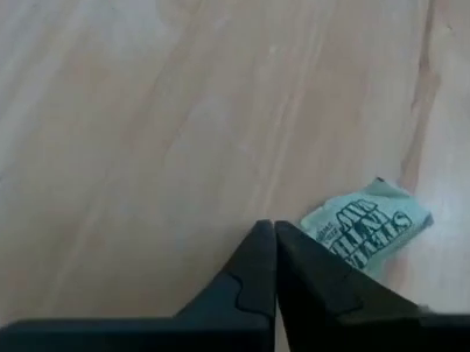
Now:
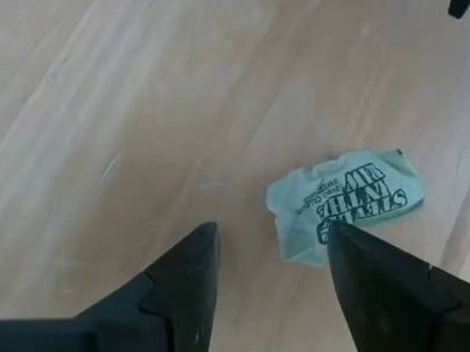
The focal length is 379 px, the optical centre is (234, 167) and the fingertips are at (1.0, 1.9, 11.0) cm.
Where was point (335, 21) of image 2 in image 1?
[242, 39]
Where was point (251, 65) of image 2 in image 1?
[159, 83]
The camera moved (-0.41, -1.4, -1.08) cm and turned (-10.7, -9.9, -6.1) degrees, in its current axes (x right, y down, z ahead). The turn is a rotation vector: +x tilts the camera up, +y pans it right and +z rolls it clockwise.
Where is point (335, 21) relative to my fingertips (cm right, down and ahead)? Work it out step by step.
In image 1: (242, 39)
Lens distortion: small
Corrected for the turn = (242, 39) rotated by (10.7, 9.9, 6.1) degrees = (331, -45)
Parallax in y = -45 - 21 = -66 px
Pixels from centre = -45 - 167 = -212 px
Depth = (focal length · move down - pixels from centre · move ahead) / parallax = (379 · (-1.4) - (-212) · (-1.08)) / (-66) = (-530.6 - 228.96) / (-66) = -759.56 / (-66) = 11.5 cm
Right of the camera = (x - centre x) · depth / focal length = (335 - 234) · 11.5 / 379 = 3.1 cm
Down from the camera = (y - centre y) · depth / focal length = (21 - 167) · 11.5 / 379 = -4.4 cm
From the fingertips = (right, down, depth) - fingertips = (3.1, -4.4, 11.5) - (1.0, 1.9, 11.0) = (2.1, -6.3, 0.5) cm
Between the fingers? no
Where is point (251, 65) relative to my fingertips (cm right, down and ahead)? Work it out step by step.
In image 1: (159, 83)
Lens distortion: small
Corrected for the turn = (159, 83) rotated by (10.7, 9.9, 6.1) degrees = (237, 2)
Parallax in y = 2 - 65 = -63 px
Pixels from centre = 2 - 167 = -165 px
Depth = (focal length · move down - pixels from centre · move ahead) / parallax = (379 · (-1.4) - (-165) · (-1.08)) / (-63) = (-530.6 - 178.2) / (-63) = -708.8 / (-63) = 11.3 cm
Right of the camera = (x - centre x) · depth / focal length = (251 - 234) · 11.3 / 379 = 0.5 cm
Down from the camera = (y - centre y) · depth / focal length = (65 - 167) · 11.3 / 379 = -3.0 cm
From the fingertips = (right, down, depth) - fingertips = (0.5, -3.0, 11.3) - (1.0, 1.9, 11.0) = (-0.5, -4.9, 0.3) cm
Between the fingers? no
